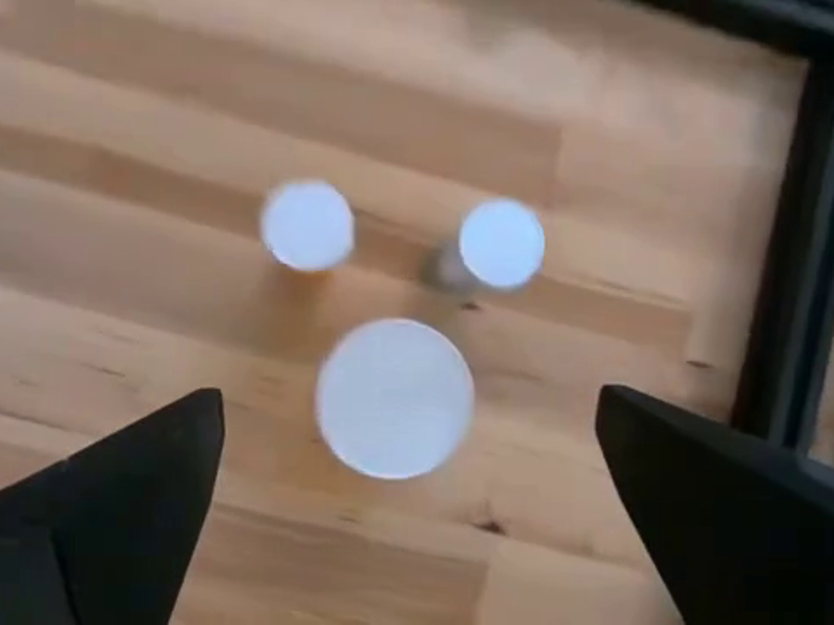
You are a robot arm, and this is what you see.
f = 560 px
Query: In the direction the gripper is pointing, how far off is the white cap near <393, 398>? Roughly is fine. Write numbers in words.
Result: Four centimetres
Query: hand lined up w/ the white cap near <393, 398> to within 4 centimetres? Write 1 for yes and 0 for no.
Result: 1
